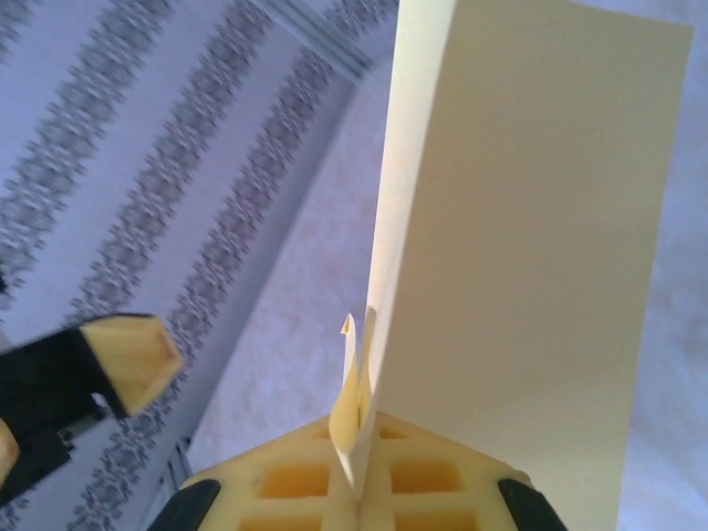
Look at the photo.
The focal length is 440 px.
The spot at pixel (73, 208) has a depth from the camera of 24.1 in.
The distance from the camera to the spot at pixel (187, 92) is 26.4 in.
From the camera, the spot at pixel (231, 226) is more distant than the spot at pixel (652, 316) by 19.3 in.
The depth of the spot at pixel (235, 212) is 28.6 in.
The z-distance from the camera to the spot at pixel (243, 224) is 28.9 in.
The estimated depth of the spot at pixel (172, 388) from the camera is 27.8 in.
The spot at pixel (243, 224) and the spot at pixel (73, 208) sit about 9.7 in from each other.
